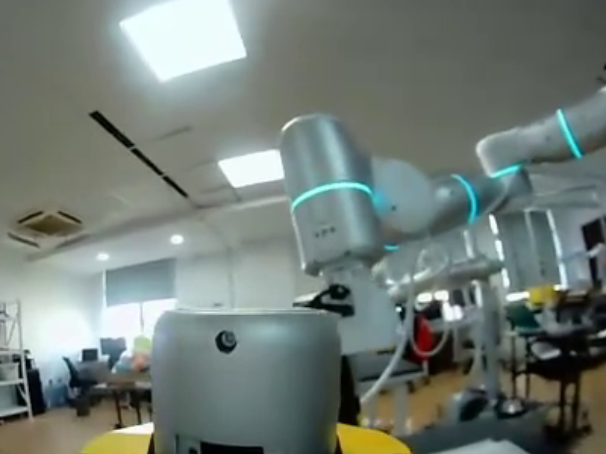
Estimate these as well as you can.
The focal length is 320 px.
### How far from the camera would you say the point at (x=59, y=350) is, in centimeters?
384.9

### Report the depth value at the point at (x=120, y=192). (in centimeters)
311.9

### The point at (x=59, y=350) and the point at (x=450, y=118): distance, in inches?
246.9

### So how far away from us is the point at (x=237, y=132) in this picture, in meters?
2.664

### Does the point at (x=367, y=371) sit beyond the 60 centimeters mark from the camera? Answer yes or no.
yes

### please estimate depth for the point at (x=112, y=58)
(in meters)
1.530

